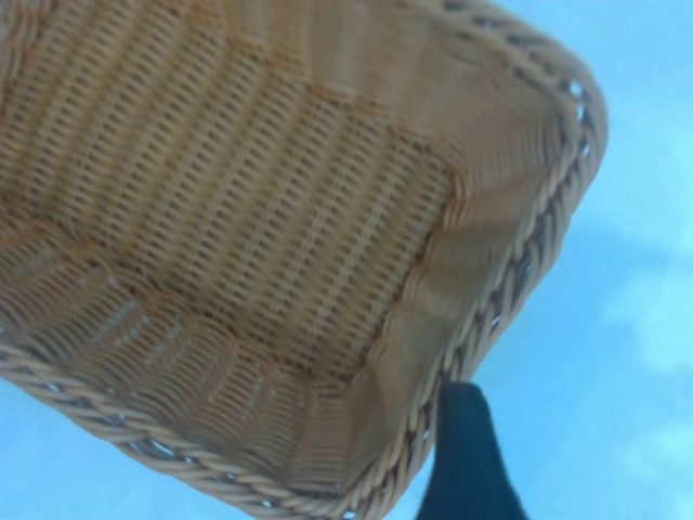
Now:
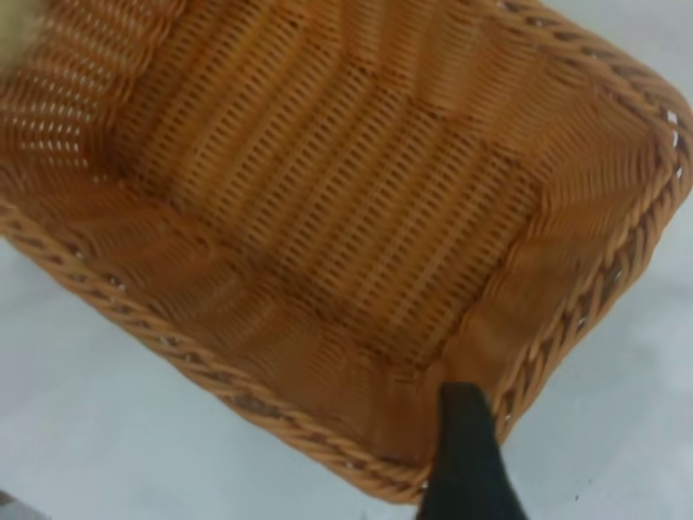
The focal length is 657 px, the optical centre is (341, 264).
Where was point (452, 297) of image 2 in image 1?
[371, 299]
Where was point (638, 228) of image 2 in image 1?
[546, 214]
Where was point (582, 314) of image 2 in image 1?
[495, 313]
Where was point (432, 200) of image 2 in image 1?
[341, 196]
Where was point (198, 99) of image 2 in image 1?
[76, 105]
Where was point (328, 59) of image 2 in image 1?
[216, 48]
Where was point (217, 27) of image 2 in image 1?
[89, 22]
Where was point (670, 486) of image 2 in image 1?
[616, 472]
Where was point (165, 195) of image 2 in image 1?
[51, 216]
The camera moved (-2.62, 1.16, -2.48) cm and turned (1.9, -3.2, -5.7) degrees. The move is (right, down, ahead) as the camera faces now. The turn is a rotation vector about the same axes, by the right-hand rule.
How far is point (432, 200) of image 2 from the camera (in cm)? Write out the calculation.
Match in image 1: (341, 196)
Lens distortion: small
Corrected for the turn = (341, 196) rotated by (-1.9, 3.2, 5.7) degrees = (383, 220)
Disparity in x = 383 - 432 = -49 px
Pixels from centre = 383 - 341 = 42 px
Depth = (focal length * move right - pixels from centre * move ahead) / disparity = (657 * (-2.62) - 42 * (-2.48)) / (-49) = (-1721.34 - (-104.16)) / (-49) = -1617.18 / (-49) = 33.0 cm
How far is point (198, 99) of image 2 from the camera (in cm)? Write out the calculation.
Match in image 1: (76, 105)
Lens distortion: small
Corrected for the turn = (76, 105) rotated by (-1.9, 3.2, 5.7) degrees = (135, 108)
Disparity in x = 135 - 198 = -63 px
Pixels from centre = 135 - 341 = -206 px
Depth = (focal length * move right - pixels from centre * move ahead) / disparity = (657 * (-2.62) - (-206) * (-2.48)) / (-63) = (-1721.34 - 510.88) / (-63) = -2232.22 / (-63) = 35.4 cm
